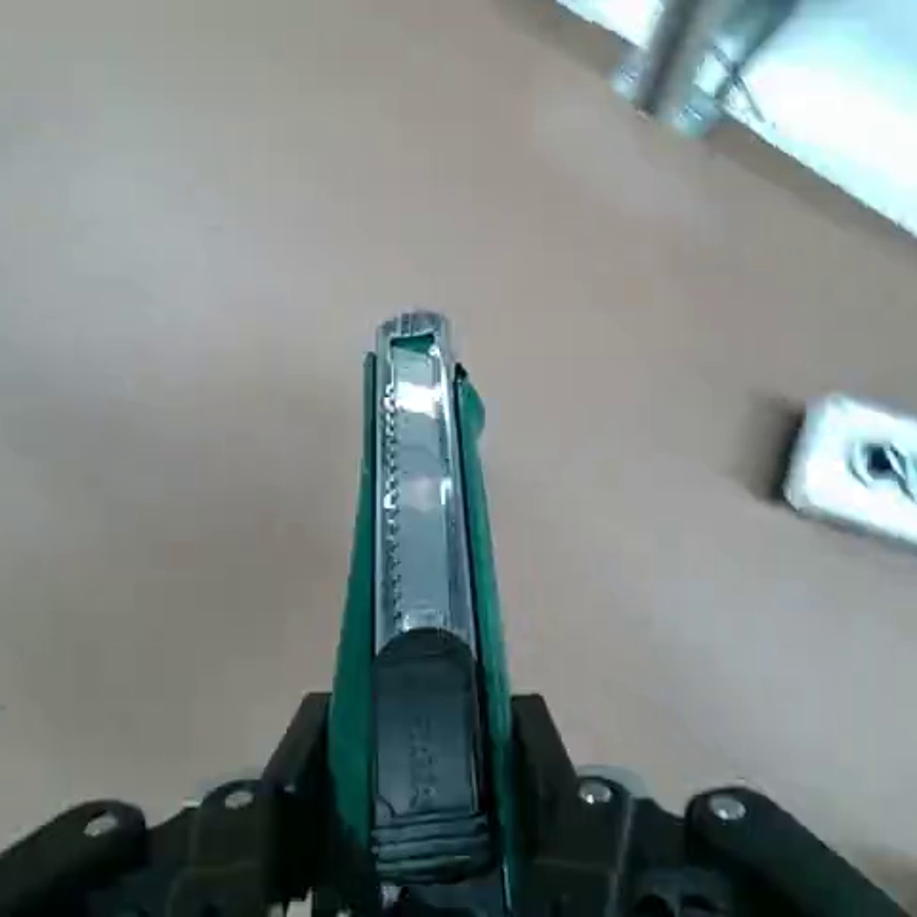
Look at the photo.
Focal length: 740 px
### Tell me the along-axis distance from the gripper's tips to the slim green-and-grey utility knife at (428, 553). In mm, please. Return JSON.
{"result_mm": 10}

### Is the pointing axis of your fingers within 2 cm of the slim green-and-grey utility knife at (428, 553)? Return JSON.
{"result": false}

